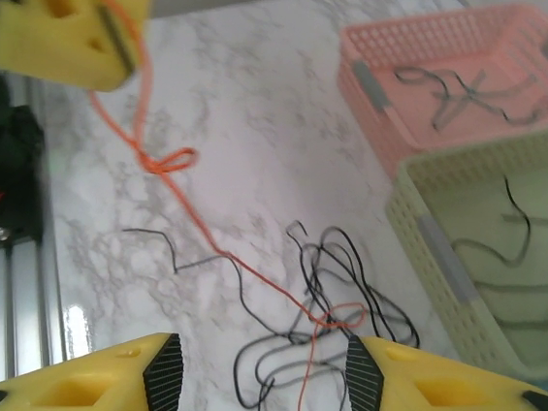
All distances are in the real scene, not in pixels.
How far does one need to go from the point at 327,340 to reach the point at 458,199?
23.2 cm

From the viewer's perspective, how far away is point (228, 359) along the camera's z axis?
0.348m

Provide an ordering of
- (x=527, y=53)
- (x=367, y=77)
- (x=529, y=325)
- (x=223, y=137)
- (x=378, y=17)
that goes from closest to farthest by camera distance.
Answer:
(x=529, y=325), (x=367, y=77), (x=223, y=137), (x=527, y=53), (x=378, y=17)

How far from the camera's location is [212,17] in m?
0.616

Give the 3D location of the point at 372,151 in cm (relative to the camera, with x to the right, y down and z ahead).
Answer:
(12.5, -6.8, 48.9)

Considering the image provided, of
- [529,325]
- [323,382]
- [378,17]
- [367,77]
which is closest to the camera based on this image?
[323,382]

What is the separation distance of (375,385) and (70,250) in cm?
39.5

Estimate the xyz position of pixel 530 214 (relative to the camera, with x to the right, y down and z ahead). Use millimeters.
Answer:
(296, 11, 448)

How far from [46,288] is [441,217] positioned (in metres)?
0.428

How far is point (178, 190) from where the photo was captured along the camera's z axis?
0.440 metres

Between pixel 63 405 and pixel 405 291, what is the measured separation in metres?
0.374

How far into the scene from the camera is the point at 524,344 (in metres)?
0.367

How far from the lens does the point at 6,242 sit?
385mm

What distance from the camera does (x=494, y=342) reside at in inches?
11.59

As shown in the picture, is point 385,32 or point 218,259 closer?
point 218,259

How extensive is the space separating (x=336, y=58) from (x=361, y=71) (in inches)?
6.04

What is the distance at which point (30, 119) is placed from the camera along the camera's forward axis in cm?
45.2

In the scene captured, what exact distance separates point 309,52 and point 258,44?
0.080 meters

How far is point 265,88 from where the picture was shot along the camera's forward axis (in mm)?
537

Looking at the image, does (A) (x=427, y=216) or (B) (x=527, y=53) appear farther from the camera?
(B) (x=527, y=53)

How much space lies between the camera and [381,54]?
1.756ft

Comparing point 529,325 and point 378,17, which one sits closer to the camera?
point 529,325

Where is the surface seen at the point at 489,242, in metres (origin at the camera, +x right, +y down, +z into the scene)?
(0.237, 0.041, 0.425)
